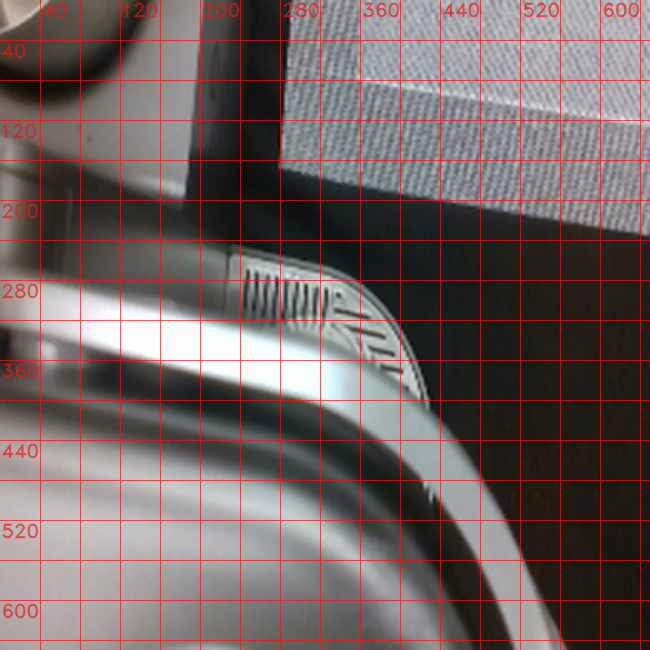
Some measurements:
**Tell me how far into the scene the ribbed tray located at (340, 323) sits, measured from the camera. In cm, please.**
40.2 centimeters

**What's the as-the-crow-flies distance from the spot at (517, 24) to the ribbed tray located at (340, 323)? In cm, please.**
15.8 centimeters

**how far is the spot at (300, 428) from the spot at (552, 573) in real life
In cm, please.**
33.2 centimeters

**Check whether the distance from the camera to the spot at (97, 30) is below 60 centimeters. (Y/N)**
Y

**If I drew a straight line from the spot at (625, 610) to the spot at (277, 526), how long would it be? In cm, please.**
36.5 centimeters

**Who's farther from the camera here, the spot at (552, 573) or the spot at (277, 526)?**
the spot at (552, 573)

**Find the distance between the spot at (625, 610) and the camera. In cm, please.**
42.5 centimeters

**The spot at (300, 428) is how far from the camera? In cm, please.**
13.4 centimeters

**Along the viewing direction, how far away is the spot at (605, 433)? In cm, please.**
42.3 centimeters

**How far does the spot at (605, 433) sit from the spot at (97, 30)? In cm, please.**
31.3 centimeters

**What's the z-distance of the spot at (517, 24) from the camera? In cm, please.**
42.2 centimeters

